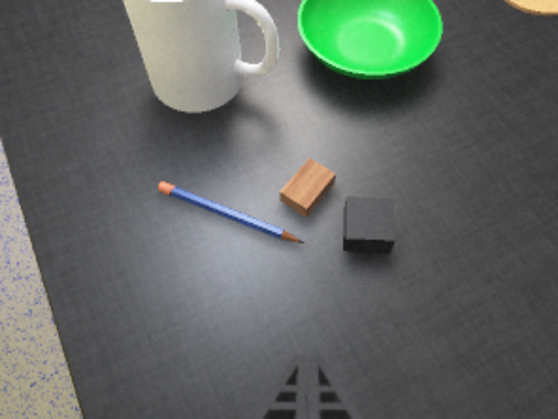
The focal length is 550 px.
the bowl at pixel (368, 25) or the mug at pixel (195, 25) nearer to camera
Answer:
The mug
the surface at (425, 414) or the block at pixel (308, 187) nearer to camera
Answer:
The surface at (425, 414)
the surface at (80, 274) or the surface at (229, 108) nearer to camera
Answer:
The surface at (80, 274)
